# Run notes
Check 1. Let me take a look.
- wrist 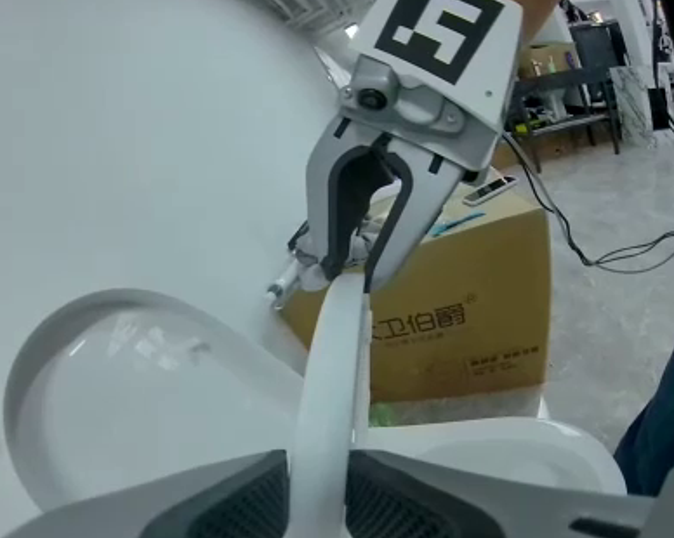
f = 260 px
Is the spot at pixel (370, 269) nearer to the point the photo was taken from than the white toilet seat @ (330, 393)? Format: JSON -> {"estimate": false}
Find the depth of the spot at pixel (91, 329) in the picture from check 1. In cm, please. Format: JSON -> {"estimate_cm": 24.2}
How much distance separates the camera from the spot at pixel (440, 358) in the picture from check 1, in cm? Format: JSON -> {"estimate_cm": 79.0}
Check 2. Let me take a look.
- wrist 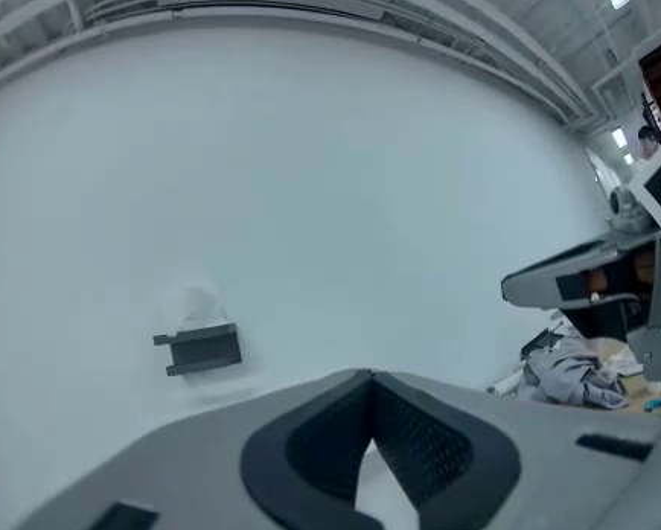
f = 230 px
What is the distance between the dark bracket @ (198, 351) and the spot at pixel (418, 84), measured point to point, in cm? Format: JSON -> {"estimate_cm": 149.1}
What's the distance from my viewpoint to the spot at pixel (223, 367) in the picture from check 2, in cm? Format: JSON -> {"estimate_cm": 52.5}
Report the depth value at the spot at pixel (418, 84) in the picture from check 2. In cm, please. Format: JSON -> {"estimate_cm": 99.3}
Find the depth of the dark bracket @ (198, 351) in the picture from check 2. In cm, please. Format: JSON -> {"estimate_cm": 50.1}
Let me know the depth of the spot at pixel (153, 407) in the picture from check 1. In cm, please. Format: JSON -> {"estimate_cm": 25.7}
